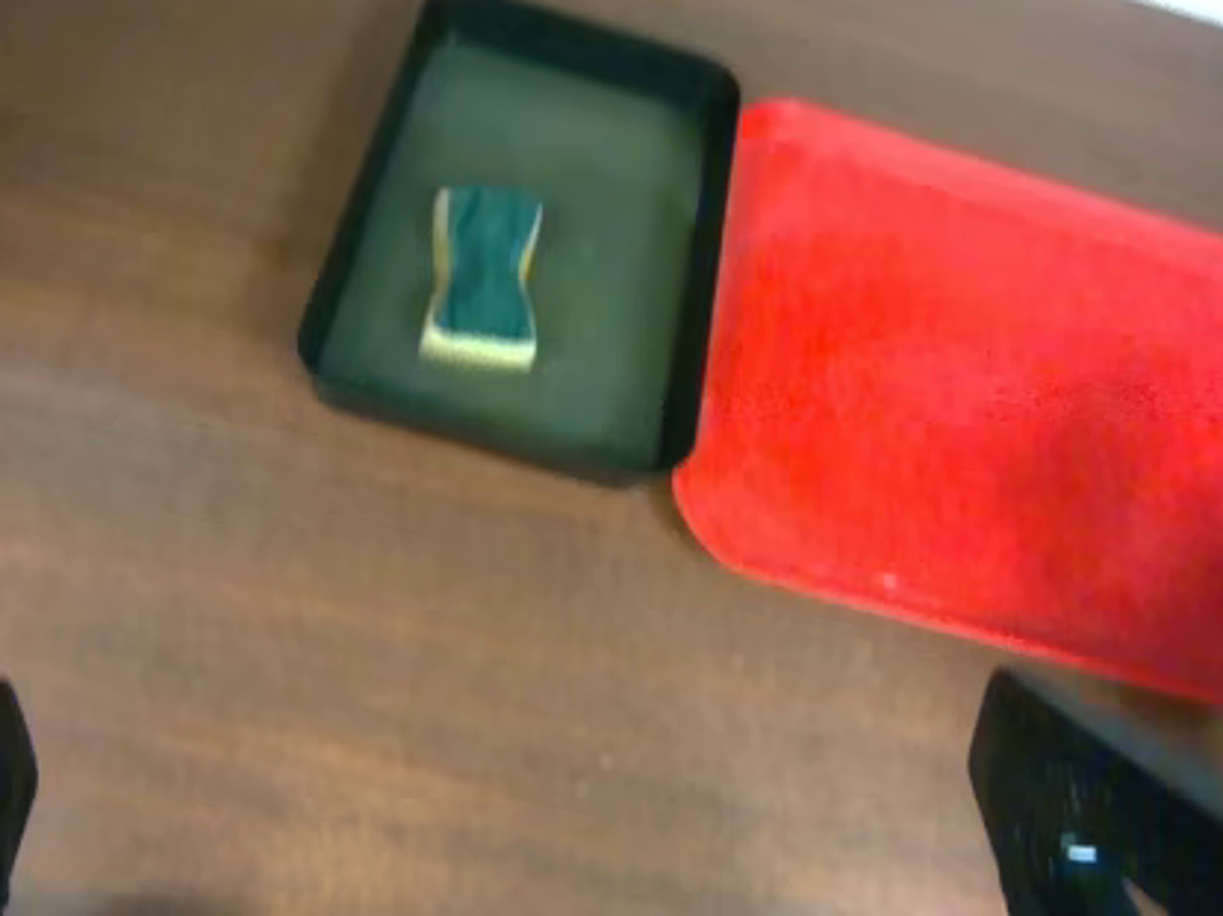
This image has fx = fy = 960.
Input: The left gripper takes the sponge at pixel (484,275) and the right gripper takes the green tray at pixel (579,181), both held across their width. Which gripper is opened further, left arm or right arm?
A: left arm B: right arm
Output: B: right arm
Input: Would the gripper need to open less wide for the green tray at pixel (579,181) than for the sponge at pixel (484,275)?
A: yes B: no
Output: B: no
